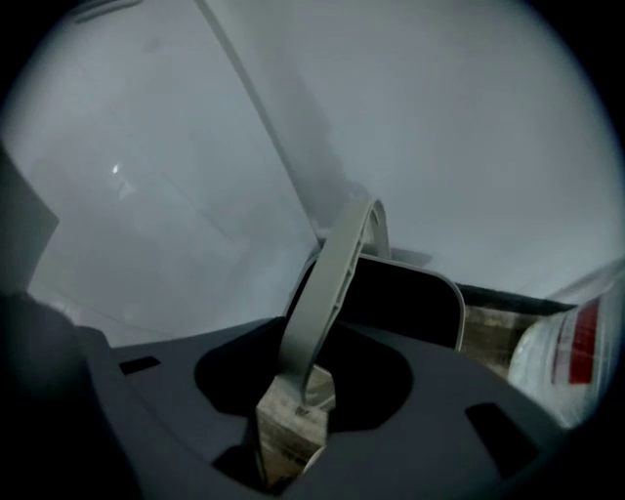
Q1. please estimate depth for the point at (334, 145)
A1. It's 124 mm away.

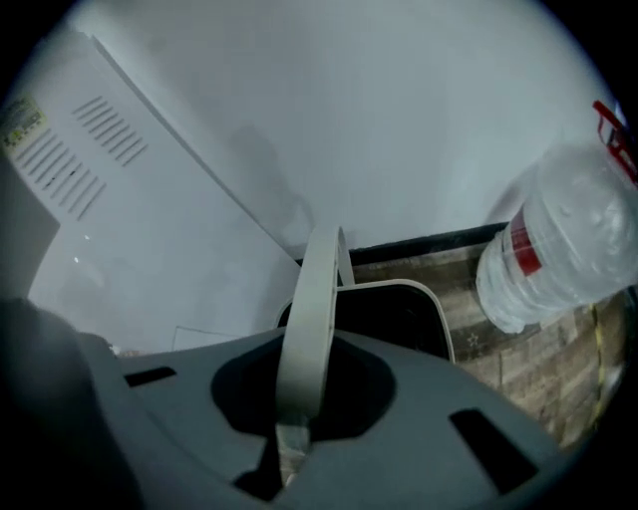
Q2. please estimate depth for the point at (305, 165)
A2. It's 210 mm away.

